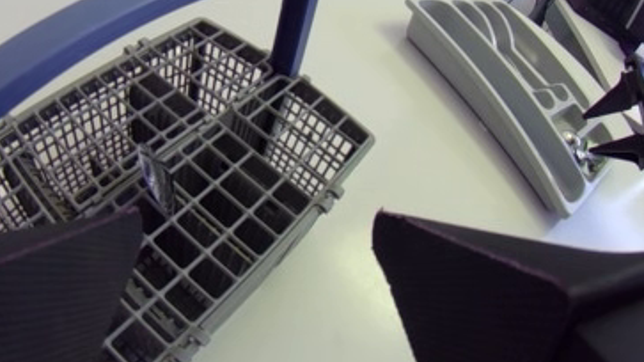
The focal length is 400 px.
Input: Would the spot at pixel <408, 151> be more than 200 millimeters from the camera in this shot? Answer yes or no.
Output: yes
Input: Distance from the spot at pixel <593, 201> to the spot at pixel <204, 130>, in mm? Roughly is fine.
Output: 548
Input: At what distance from the camera does the spot at pixel <78, 327> appear, in mm? Roughly is fine.
Output: 69
Input: Okay, the spot at pixel <593, 201> versus the spot at pixel <472, 7>: which one's closer to the camera?
Output: spot at pixel <593, 201>
Input: the depth at the spot at pixel <204, 130>, in mm? Roughly is fine.
Output: 199
Input: If you stretched a string from the spot at pixel <78, 327> straight to the spot at pixel <61, 25>, how long would it be, in mm? Roughly is fine.
Output: 78
Input: Would the spot at pixel <61, 25> be more than 50 millimeters from the camera in this shot? Answer yes or no.
Output: yes
Input: From the camera, how far is the spot at pixel <385, 132>, in mm? Roughly is fine.
Output: 424
